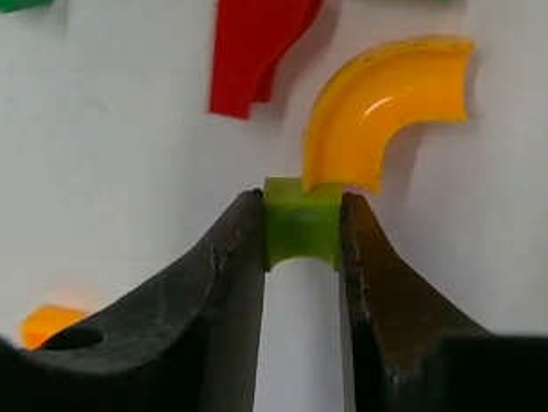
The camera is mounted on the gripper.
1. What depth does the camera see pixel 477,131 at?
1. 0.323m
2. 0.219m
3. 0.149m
3. 0.149m
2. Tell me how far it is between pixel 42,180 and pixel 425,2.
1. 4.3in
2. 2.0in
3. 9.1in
1. 4.3in
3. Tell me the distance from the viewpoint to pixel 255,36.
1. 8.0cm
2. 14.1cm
2. 14.1cm
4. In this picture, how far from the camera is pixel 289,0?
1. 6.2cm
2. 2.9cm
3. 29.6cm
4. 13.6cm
4. 13.6cm
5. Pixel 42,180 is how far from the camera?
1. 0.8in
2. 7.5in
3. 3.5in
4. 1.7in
2. 7.5in
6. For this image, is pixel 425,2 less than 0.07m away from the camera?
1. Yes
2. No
2. No
